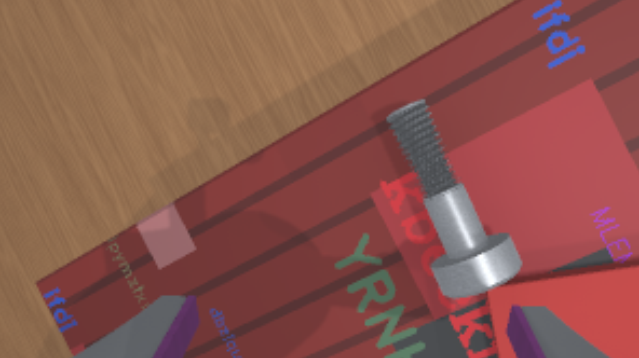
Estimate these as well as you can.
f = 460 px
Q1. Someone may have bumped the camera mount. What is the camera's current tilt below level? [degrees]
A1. roughly 73 degrees

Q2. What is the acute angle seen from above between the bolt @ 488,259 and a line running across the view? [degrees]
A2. roughly 65 degrees

